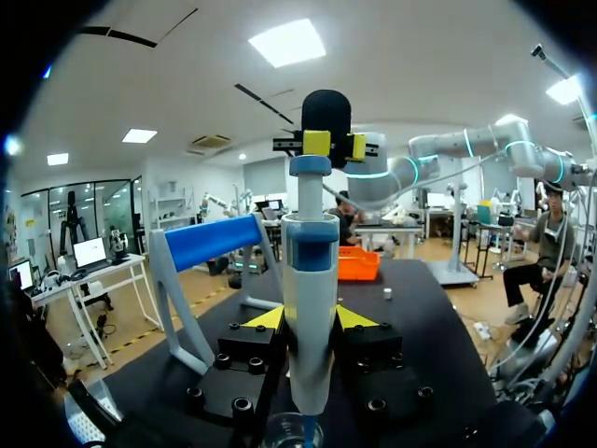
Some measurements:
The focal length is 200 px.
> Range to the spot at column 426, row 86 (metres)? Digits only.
1.82
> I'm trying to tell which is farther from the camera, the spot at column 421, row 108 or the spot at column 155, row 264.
spot at column 421, row 108
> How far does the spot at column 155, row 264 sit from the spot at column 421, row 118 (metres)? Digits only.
4.33
